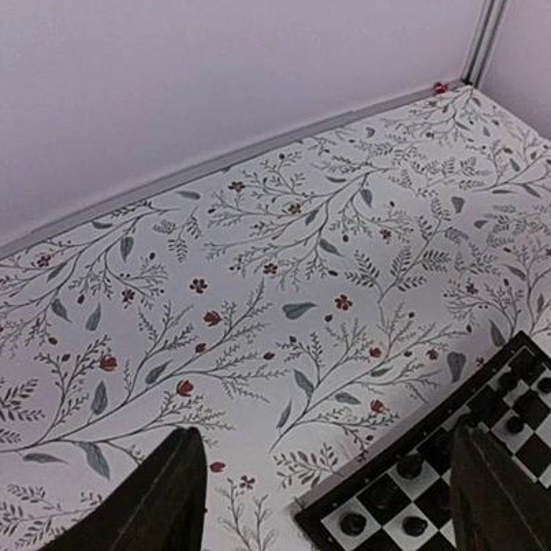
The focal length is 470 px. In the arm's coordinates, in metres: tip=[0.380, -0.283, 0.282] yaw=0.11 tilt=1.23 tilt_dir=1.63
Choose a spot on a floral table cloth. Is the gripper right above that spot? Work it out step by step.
Floral table cloth: at (301, 297)
Where the gripper would land: (275, 545)
Gap right in the image ~ 0.013 m
Gap up in the image ~ 0.230 m
Image right, in the arm's axes = (cos(yaw), sin(yaw)) = (cos(0.11), sin(0.11)) = (0.994, 0.110)
Image up, in the arm's axes = (-sin(yaw), cos(yaw)) = (-0.110, 0.994)
Move = gap right * image right + gap up * image up = 0.013 * (0.994, 0.110) + 0.230 * (-0.110, 0.994) = (-0.012, 0.230) m
Target = tip + move = (0.380, -0.283) + (-0.012, 0.230) = (0.368, -0.053) m
Length of the move = sqrt((-0.012)**2 + 0.230**2) = 0.230 m
Lined up (within 0.02 m)? 0.230 >= 0.02, so no
